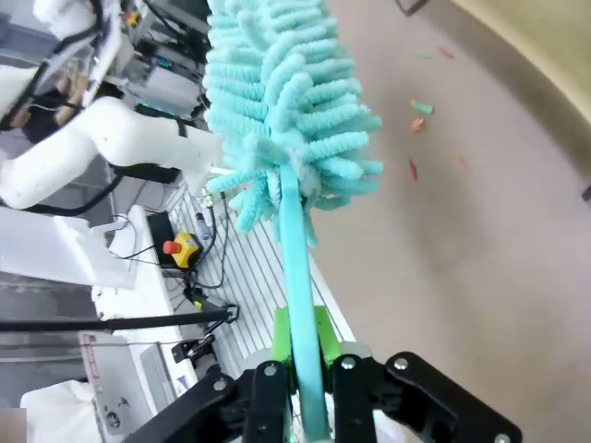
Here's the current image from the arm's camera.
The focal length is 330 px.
depth to the spot at pixel (x=561, y=345) = 0.297 m
the spot at pixel (x=490, y=321) observed depth = 0.362 m
the spot at pixel (x=500, y=341) z distance from camera = 0.350 m
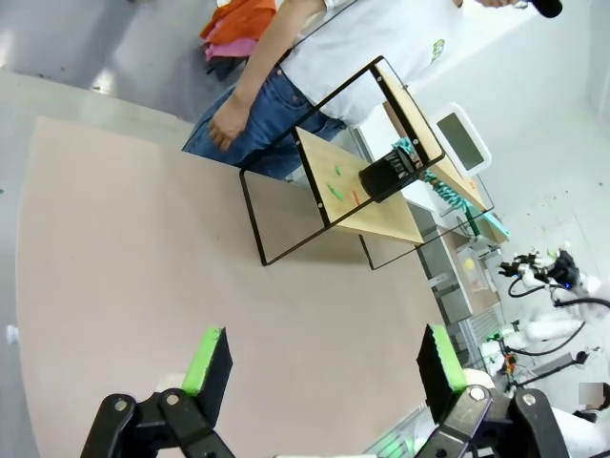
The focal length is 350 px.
depth to the spot at pixel (x=169, y=59) = 2.200 m
the spot at pixel (x=224, y=222) observed depth = 0.591 m
the spot at pixel (x=581, y=162) z distance from camera = 2.699 m
